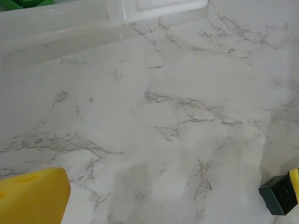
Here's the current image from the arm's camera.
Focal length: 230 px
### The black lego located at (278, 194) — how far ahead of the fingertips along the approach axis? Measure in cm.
9.9

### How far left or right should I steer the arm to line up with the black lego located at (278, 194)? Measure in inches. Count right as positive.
4.0

